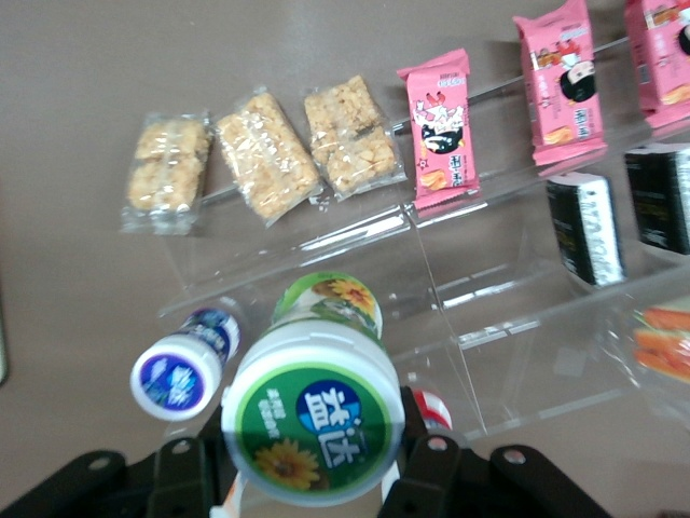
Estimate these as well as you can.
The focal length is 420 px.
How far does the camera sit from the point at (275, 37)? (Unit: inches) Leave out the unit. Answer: 15.4
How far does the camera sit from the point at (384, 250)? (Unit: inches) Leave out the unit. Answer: 16.9
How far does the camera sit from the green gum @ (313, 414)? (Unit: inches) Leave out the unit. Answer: 4.7
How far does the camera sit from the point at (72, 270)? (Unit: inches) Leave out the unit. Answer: 17.5
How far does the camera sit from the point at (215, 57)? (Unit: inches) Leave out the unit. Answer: 15.6
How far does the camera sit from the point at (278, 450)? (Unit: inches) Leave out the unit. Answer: 4.8
